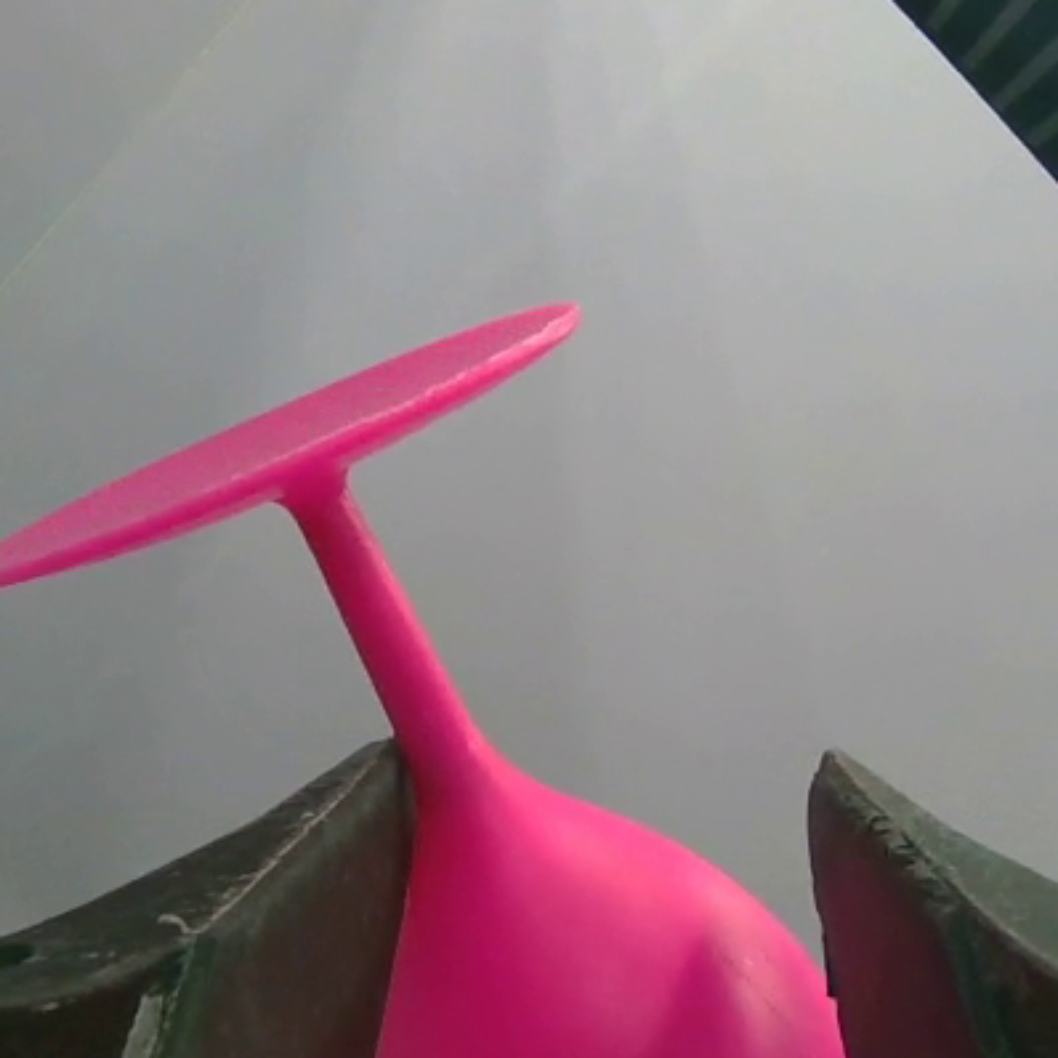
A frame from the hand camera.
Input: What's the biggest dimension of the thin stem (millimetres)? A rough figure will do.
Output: 43
